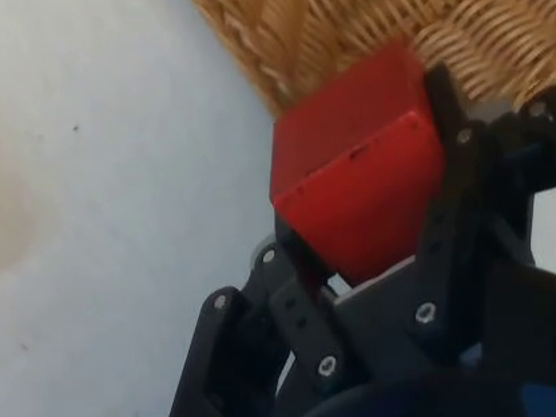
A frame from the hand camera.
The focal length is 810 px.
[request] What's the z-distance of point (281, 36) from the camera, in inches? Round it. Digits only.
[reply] 13
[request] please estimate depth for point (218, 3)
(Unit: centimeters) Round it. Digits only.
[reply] 30
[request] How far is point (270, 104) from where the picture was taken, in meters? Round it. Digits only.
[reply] 0.32
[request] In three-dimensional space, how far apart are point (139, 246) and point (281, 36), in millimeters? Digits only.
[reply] 155
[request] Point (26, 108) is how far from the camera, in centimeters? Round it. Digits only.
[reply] 39
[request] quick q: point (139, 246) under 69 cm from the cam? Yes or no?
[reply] Yes.
